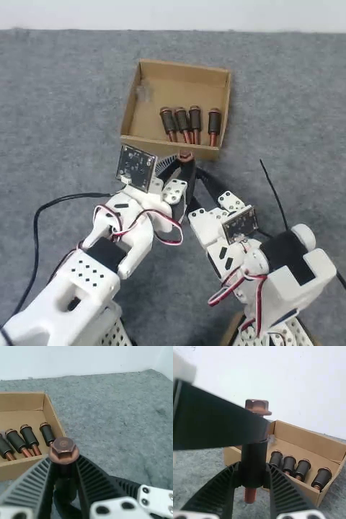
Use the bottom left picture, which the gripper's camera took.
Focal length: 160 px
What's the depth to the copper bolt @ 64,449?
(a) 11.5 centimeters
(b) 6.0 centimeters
a
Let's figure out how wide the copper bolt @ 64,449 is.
2.0 centimeters.
